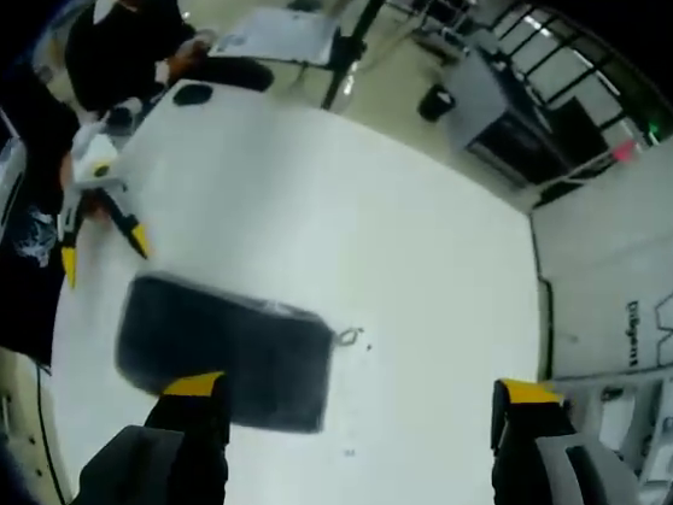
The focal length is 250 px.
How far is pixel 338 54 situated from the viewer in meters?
0.50

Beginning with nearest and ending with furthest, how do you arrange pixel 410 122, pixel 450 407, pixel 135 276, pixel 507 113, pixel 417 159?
pixel 135 276, pixel 450 407, pixel 417 159, pixel 507 113, pixel 410 122

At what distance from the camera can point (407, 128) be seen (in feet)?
6.19

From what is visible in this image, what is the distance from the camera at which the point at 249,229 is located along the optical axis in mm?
422

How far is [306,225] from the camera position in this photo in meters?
0.46

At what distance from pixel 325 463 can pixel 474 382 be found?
37.0 cm

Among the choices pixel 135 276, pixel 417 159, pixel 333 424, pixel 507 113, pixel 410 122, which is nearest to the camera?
pixel 135 276

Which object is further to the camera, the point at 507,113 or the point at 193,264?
the point at 507,113

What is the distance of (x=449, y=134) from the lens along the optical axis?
209.6 cm

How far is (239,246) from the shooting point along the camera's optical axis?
40.8 centimetres

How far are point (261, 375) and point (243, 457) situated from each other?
0.16 metres

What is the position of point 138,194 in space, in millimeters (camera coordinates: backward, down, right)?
(-371, -115, -382)

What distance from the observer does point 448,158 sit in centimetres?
194.5

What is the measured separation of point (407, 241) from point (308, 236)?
0.21 m

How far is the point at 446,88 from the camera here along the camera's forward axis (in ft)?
7.19

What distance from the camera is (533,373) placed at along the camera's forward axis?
0.54 metres

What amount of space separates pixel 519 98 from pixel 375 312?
2.40 m

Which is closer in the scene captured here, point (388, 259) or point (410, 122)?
point (388, 259)

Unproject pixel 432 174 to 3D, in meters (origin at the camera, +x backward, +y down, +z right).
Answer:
(-0.624, -0.212, 0.252)

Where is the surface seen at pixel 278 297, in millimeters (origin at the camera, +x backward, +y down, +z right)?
(-402, 72, -95)

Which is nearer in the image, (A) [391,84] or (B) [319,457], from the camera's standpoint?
(B) [319,457]

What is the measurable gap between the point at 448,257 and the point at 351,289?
0.26 m

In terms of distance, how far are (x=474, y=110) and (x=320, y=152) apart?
81.95 inches
